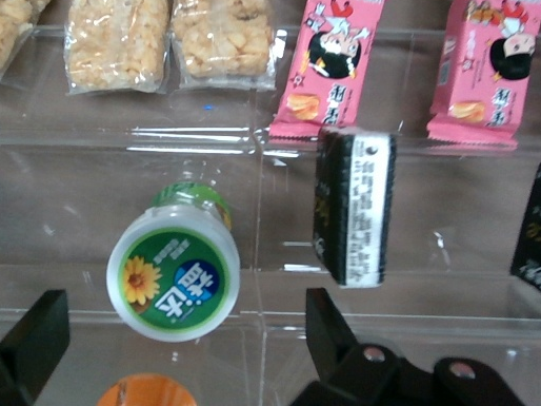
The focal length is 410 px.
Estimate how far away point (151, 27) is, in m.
0.275
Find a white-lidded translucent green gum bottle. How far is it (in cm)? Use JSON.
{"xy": [174, 265], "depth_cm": 16.6}
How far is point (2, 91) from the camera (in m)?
0.323
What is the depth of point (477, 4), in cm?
25.3
